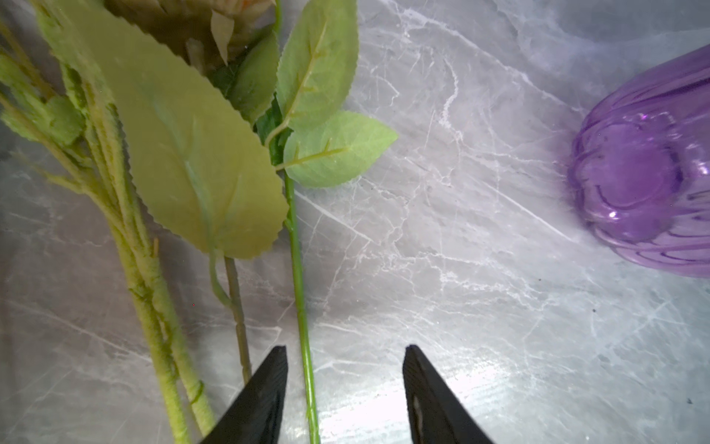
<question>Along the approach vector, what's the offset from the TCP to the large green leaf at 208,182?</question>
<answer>approximately 36 mm</answer>
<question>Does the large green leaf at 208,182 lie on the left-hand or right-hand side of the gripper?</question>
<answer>left</answer>
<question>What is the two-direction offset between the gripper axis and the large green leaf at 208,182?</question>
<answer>58 mm left and 54 mm up</answer>
